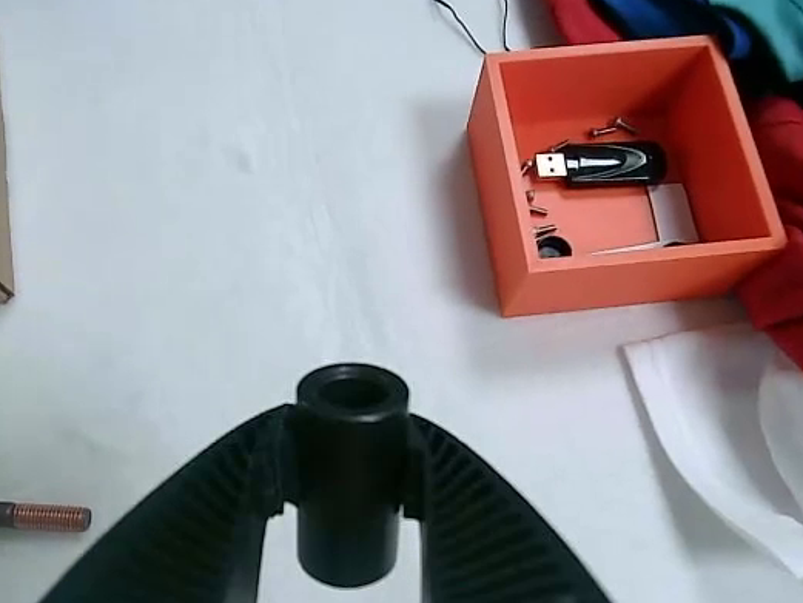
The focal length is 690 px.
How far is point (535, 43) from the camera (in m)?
0.35
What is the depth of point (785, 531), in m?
0.26
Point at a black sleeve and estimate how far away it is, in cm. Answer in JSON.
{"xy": [349, 494], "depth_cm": 12.3}
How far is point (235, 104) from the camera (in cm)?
33.8
